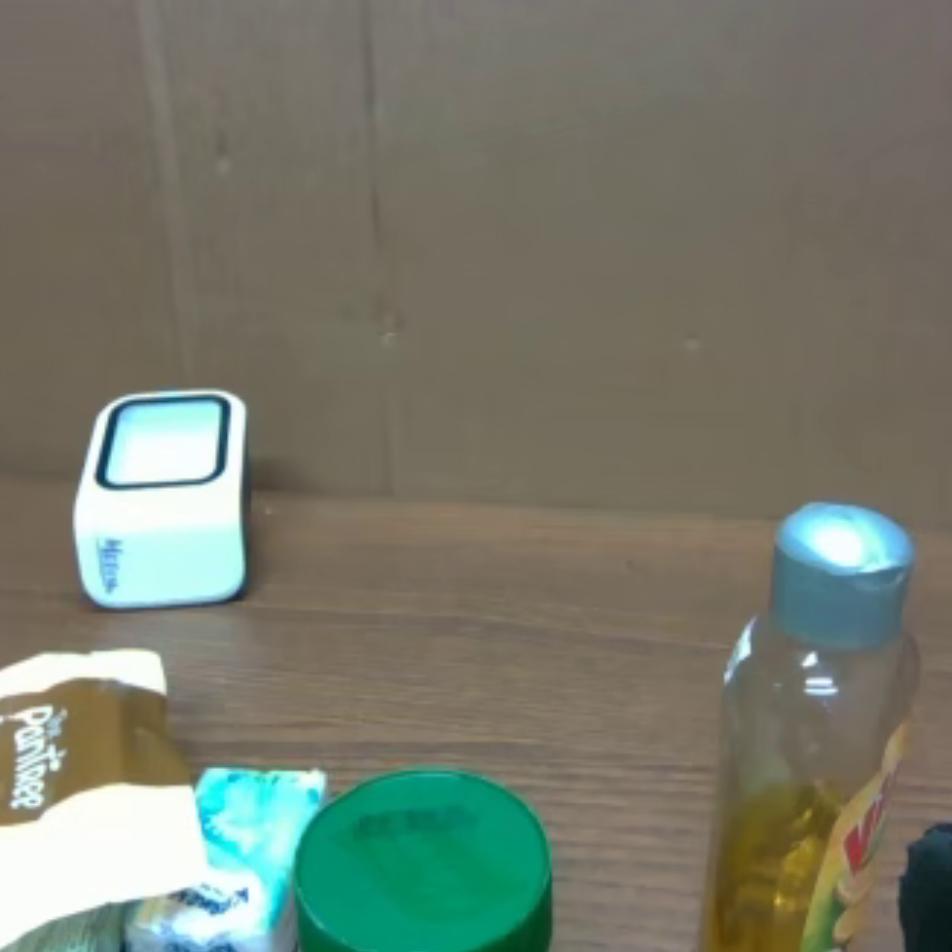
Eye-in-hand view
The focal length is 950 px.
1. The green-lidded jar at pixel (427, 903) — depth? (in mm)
221mm
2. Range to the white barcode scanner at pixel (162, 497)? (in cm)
51.0cm
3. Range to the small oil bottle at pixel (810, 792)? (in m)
0.229m
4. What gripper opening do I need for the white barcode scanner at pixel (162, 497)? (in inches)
3.6in
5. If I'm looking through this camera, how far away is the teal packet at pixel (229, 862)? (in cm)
31.8cm
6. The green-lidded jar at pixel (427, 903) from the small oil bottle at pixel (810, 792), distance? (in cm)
9.6cm
